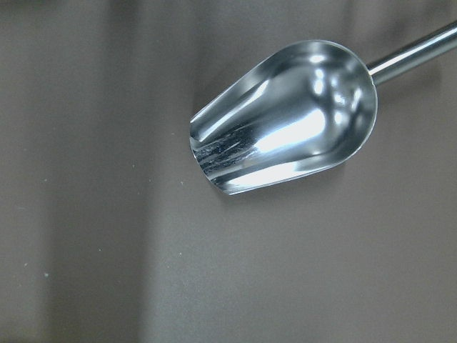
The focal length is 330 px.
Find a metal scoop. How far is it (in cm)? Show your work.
Position in the image: (286, 147)
Endpoints: (309, 41), (348, 158)
Apparent span = sqrt((348 - 309)**2 + (158 - 41)**2) = 123 px
True span ~ 9.2 cm
Depth = focal length * true span / apparent span = 330 * 9.2 / 123 = 24.7 cm
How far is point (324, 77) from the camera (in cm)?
25.4
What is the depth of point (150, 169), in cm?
28.2
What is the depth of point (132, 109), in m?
0.277
